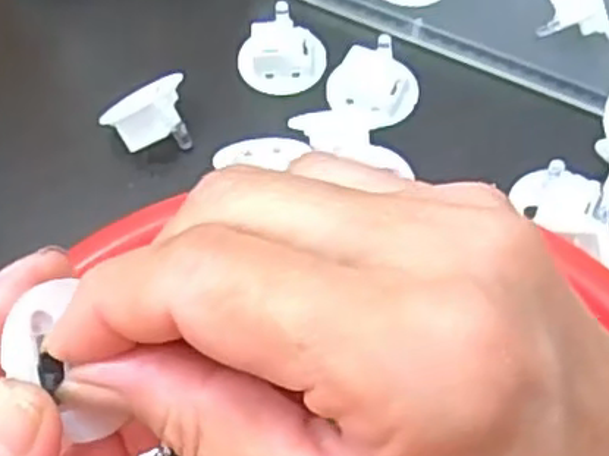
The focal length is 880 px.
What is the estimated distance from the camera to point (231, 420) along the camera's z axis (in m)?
0.161

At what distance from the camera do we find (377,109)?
0.324 meters

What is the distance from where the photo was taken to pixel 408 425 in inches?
5.07

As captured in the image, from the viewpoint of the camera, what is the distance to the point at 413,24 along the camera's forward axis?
13.42 inches

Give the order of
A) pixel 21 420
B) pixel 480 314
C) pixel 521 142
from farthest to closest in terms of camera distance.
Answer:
pixel 521 142 > pixel 21 420 > pixel 480 314

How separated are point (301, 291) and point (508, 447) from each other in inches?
1.55

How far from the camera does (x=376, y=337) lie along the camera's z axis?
0.422 ft

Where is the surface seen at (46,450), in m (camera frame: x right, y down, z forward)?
(-0.048, 0.042, 0.161)

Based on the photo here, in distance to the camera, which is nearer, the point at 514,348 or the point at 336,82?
the point at 514,348

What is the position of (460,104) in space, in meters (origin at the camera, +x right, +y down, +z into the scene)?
(0.058, -0.046, 0.331)

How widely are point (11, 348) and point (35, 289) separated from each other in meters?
0.013

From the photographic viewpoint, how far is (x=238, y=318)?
138 millimetres

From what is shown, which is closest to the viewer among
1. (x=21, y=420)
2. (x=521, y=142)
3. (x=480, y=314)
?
(x=480, y=314)

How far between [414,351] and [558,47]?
0.235 m

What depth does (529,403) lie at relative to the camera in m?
0.133

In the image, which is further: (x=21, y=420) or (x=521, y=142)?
(x=521, y=142)

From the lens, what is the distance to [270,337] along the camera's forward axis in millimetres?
136

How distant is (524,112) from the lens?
328 millimetres

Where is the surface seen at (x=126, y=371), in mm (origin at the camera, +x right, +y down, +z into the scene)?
(-34, 27, 164)

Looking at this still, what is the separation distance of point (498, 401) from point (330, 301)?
0.028 metres

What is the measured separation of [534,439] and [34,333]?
97mm

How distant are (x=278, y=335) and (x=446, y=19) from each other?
0.769ft

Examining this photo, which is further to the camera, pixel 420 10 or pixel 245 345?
pixel 420 10
